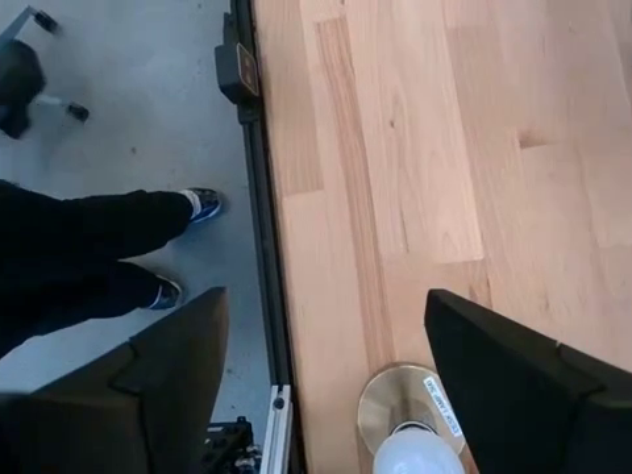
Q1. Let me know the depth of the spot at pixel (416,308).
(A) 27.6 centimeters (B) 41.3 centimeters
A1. B

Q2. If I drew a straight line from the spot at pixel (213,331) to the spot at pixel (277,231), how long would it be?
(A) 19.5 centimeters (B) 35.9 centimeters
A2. B

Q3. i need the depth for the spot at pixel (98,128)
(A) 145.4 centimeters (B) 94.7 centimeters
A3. A

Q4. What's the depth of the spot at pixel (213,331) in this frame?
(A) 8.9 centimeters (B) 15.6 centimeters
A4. A

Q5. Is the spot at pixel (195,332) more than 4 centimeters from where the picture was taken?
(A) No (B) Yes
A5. B

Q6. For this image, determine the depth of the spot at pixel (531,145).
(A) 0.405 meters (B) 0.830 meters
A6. A

